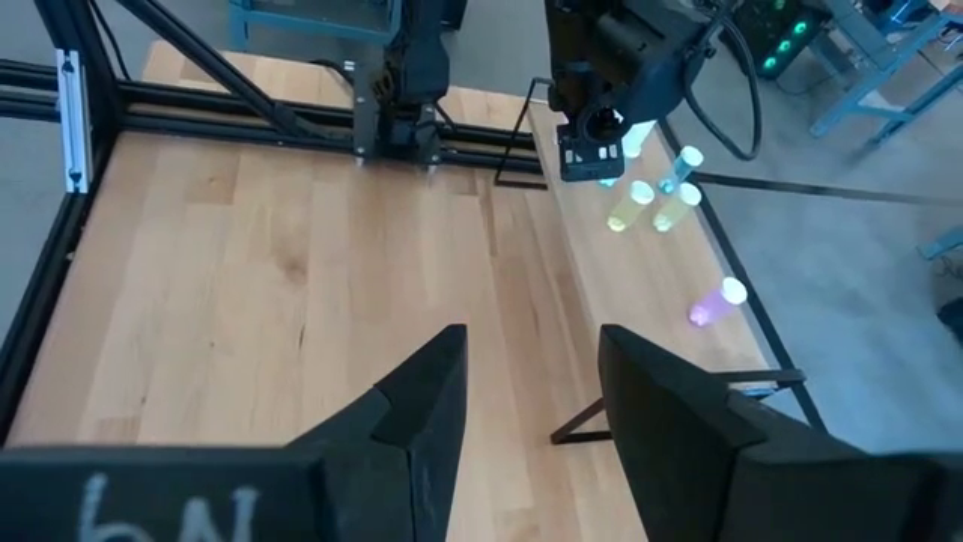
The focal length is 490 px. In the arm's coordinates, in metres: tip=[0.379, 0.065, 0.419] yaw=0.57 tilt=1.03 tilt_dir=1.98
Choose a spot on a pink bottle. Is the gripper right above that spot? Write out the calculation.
Pink bottle: at (730, 295)
Going straight down, the gripper lands: below the picture
Offset right in the picture ≈ 0.302 m
Offset up in the picture ≈ 0.212 m
Picture right, in the arm's axes = (cos(yaw), sin(yaw)) = (cos(0.57), sin(0.57)) = (0.842, 0.540)
Picture up, in the arm's axes = (-sin(yaw), cos(yaw)) = (-0.540, 0.842)
Move = offset right * picture right + offset up * picture up = 0.302 * (0.842, 0.540) + 0.212 * (-0.540, 0.842) = (0.140, 0.342) m
Target = tip + move = (0.379, 0.065) + (0.140, 0.342) = (0.519, 0.407) m
Distance to move = sqrt(0.140^2 + 0.342^2) = 0.370 m
Lined up (within 0.02 m)? 0.370 >= 0.02, so no
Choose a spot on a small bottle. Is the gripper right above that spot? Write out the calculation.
Small bottle: at (640, 194)
Going straight down, the gripper lands: below the picture
Offset right in the picture ≈ 0.223 m
Offset up in the picture ≈ 0.322 m
Picture right, in the arm's axes = (cos(yaw), sin(yaw)) = (cos(0.57), sin(0.57)) = (0.842, 0.540)
Picture up, in the arm's axes = (-sin(yaw), cos(yaw)) = (-0.540, 0.842)
Move = offset right * picture right + offset up * picture up = 0.223 * (0.842, 0.540) + 0.322 * (-0.540, 0.842) = (0.014, 0.392) m
Target = tip + move = (0.379, 0.065) + (0.014, 0.392) = (0.393, 0.457) m
Distance to move = sqrt(0.014^2 + 0.392^2) = 0.392 m
Lined up (within 0.02 m)? 0.392 >= 0.02, so no
